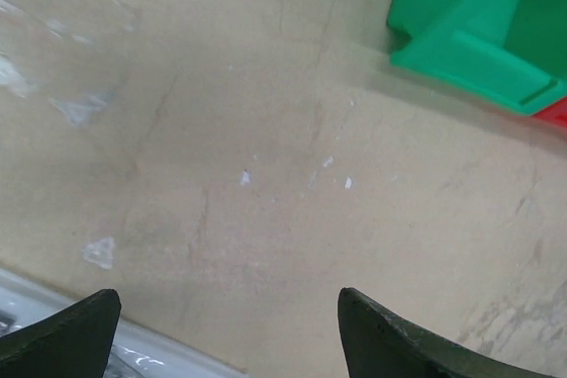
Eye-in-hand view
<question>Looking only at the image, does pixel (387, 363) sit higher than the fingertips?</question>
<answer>No.</answer>
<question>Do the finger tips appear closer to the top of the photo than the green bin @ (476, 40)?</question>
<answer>No.</answer>
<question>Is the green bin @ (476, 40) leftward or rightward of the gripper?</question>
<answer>Right.</answer>
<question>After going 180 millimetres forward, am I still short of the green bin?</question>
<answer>No.</answer>
